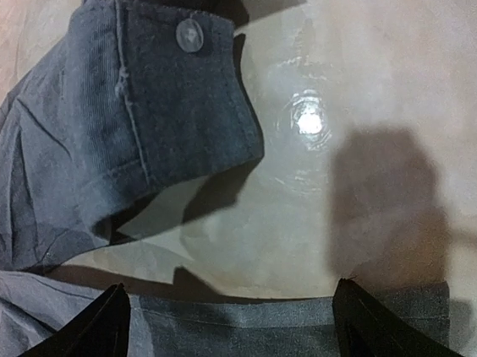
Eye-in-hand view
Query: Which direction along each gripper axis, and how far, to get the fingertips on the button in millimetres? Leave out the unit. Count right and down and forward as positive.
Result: -14, -87, +35
